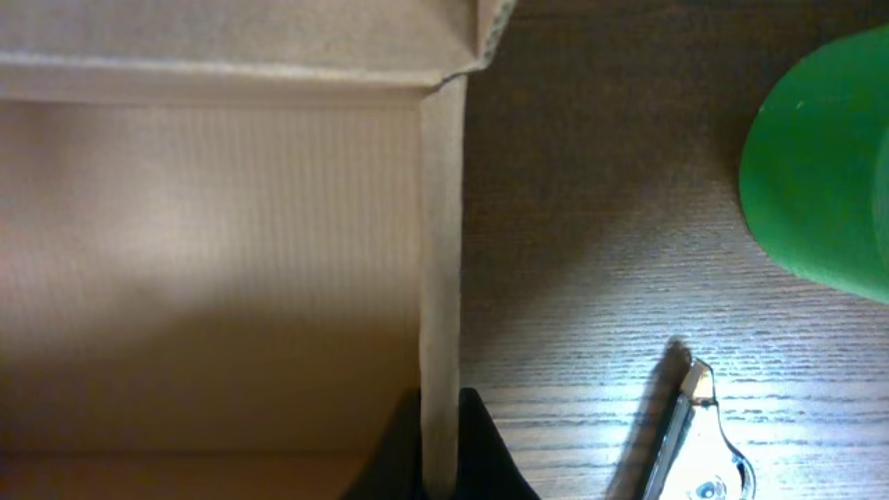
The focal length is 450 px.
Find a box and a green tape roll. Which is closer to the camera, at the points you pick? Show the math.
Box: pixel (267, 160), depth ≈ 14.8 cm
Green tape roll: pixel (816, 147), depth ≈ 12.7 cm
Depths: 12.7 < 14.8
Answer: green tape roll
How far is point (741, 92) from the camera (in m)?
0.15
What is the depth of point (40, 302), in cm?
15.4
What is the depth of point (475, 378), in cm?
17.1
